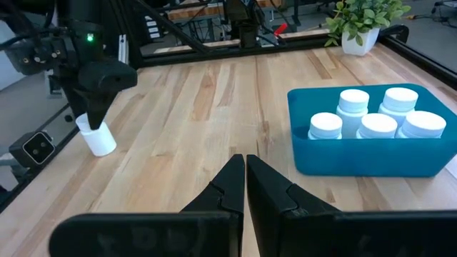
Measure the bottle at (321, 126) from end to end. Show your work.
True size ≈ 3.5 cm
Edges: (310, 126), (341, 126)
Size in the image = 341 − 310 = 31 px
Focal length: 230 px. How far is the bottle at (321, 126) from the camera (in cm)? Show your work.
Depth = focal length × true size / size in the image = 230 × 3.5 / 31 = 26.0 cm
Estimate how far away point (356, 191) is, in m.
0.281
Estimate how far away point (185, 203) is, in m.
0.304
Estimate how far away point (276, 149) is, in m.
0.362
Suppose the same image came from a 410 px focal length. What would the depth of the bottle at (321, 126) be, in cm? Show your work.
Depth = focal length × true size / size in the image = 410 × 3.5 / 31 = 46.3 cm
